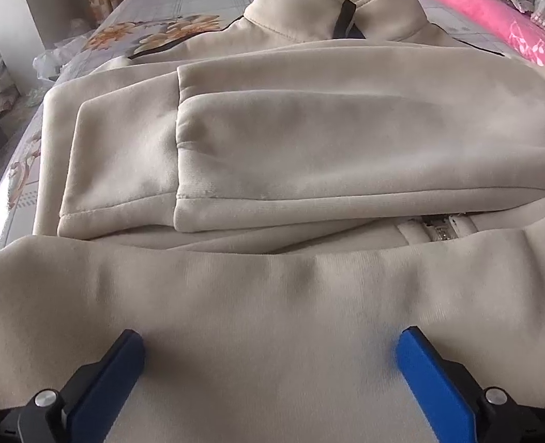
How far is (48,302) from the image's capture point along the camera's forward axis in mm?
104

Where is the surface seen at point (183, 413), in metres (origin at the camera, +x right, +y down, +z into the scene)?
(-0.032, 0.067, 0.093)

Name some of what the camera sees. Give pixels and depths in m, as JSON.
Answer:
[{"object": "bed", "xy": [186, 9], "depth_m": 0.363}]

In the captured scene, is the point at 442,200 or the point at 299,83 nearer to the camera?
the point at 442,200

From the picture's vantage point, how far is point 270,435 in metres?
0.09

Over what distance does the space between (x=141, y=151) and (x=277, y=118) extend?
7.4 centimetres

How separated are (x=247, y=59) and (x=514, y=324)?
21.9 centimetres

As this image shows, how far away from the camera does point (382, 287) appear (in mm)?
118

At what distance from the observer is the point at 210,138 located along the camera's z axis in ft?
0.51

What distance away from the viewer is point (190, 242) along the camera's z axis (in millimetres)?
132

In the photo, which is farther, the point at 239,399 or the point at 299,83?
the point at 299,83

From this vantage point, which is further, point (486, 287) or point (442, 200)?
point (442, 200)

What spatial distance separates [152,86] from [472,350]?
22.3 cm

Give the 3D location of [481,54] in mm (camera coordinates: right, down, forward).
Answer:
(191, -159, 216)

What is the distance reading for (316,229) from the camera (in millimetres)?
135

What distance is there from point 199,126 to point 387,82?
5.42 inches

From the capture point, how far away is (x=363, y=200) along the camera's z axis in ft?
0.44

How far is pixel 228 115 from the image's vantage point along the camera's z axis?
16.1 cm
